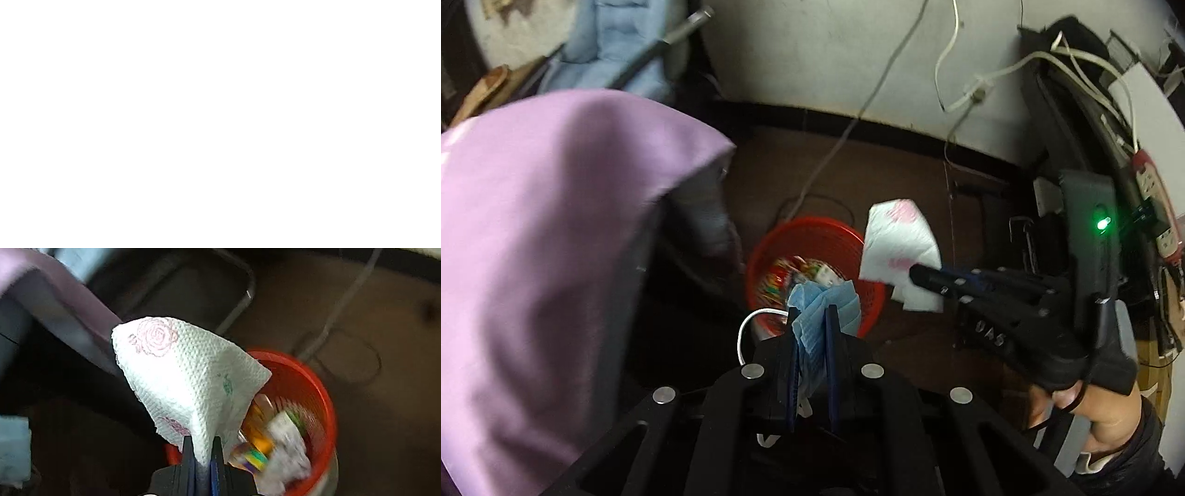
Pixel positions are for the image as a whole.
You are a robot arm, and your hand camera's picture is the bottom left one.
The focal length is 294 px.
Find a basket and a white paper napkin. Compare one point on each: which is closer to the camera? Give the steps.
Basket: at (314, 391), depth ≈ 33.2 cm
White paper napkin: at (186, 367), depth ≈ 11.1 cm
Compare the depths: 11.1 < 33.2
Closer: white paper napkin
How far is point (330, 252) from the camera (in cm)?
89.1
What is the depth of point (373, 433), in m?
0.636
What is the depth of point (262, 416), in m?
0.436
